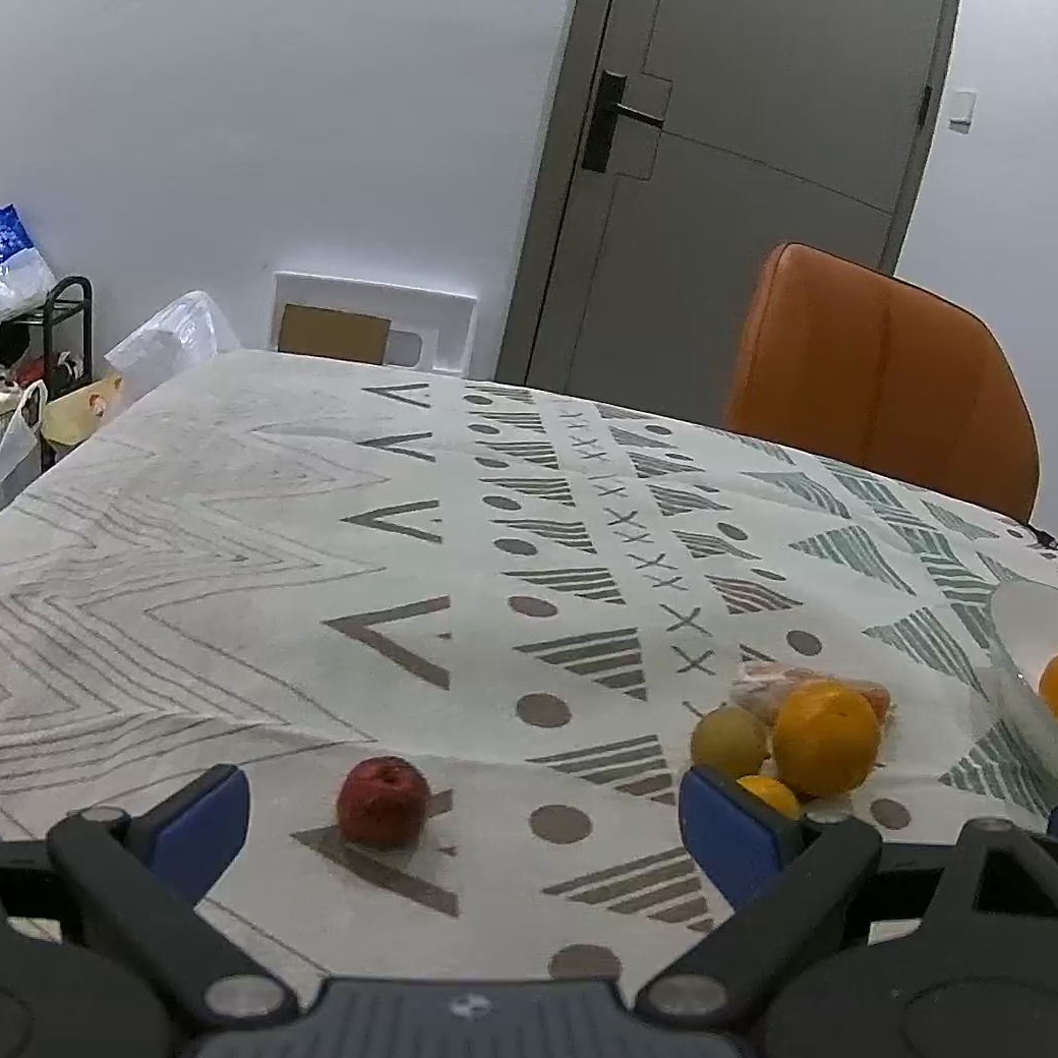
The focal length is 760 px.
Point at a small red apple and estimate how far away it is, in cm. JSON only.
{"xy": [381, 808], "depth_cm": 18.7}
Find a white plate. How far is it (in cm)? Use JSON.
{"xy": [1037, 620], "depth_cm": 32.7}
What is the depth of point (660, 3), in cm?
122.3
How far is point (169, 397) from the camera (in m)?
0.412
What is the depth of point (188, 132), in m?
1.388
